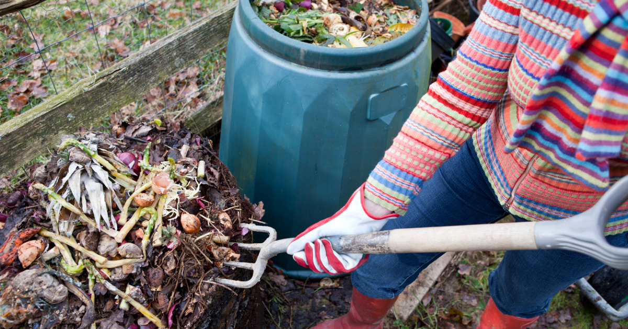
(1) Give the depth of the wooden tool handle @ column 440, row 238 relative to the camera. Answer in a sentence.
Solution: The wooden tool handle @ column 440, row 238 sits 0.869 metres from the camera.
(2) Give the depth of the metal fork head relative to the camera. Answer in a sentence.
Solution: The metal fork head sits 1.106 metres from the camera.
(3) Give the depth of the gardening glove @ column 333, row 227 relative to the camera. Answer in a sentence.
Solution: The gardening glove @ column 333, row 227 sits 0.982 metres from the camera.
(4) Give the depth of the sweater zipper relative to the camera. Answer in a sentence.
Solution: The sweater zipper sits 0.927 metres from the camera.
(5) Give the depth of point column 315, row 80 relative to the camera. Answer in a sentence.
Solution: Point column 315, row 80 sits 1.165 metres from the camera.
